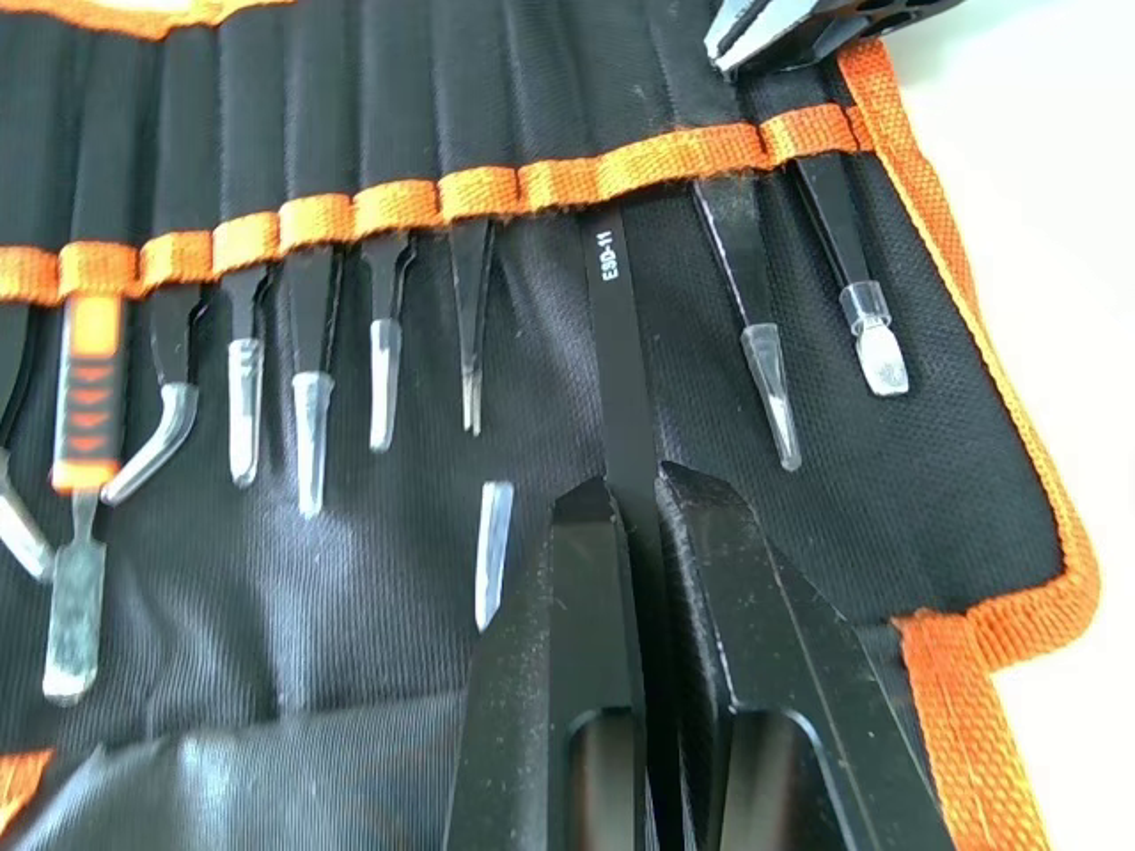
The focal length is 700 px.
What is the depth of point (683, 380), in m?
0.115
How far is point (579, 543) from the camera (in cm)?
7.5
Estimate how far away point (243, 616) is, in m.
0.110
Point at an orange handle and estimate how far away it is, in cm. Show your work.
Position in the image: (93, 359)
Edges: (60, 392), (123, 397)
Span in pixels = √((123 − 60)² + (397 − 392)²) = 63 px
True span ≈ 1.1 cm
Distance from the camera = focal length × true span / span in pixels = 700 × 1.1 / 63 = 12.2 cm
